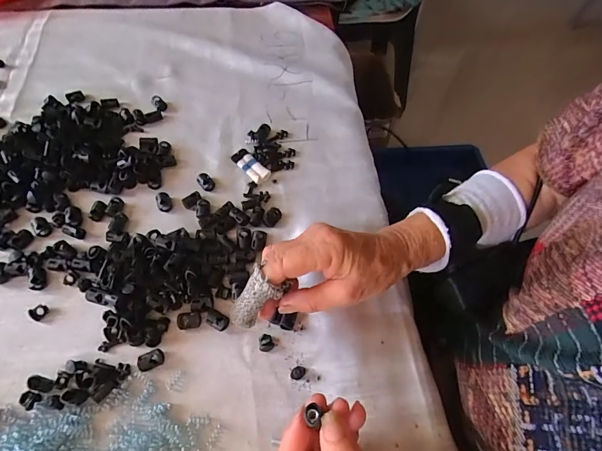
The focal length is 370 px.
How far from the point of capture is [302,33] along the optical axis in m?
0.49

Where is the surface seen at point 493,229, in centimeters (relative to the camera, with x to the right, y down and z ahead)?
(16.7, 0.4, 31.7)

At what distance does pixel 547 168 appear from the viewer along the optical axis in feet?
0.98

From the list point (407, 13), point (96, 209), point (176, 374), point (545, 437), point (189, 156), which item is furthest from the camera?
point (407, 13)

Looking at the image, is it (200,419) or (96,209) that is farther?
(96,209)

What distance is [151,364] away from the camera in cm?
29.8

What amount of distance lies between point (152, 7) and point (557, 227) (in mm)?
590

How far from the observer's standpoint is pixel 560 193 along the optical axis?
30.6 centimetres

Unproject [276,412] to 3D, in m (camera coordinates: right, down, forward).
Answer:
(-0.020, 0.149, 0.291)

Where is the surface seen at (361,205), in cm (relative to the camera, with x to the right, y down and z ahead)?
(6.4, -2.1, 38.4)

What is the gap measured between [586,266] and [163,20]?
57.4cm

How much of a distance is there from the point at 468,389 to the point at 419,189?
0.45 m

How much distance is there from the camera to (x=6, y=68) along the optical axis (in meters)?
0.46

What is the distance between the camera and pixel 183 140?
42.4cm

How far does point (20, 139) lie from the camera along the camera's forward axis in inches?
14.96

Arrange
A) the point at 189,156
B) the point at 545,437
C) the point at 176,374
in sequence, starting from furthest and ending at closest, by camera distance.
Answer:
the point at 189,156, the point at 176,374, the point at 545,437

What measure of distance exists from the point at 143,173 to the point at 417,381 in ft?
1.08

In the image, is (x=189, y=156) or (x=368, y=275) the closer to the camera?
(x=368, y=275)

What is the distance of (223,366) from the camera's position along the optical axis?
30.5 cm

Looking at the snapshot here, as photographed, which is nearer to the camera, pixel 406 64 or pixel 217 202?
pixel 217 202

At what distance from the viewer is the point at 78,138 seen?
1.291ft

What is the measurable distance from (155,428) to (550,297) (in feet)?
0.98

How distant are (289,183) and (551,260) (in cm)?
24.6
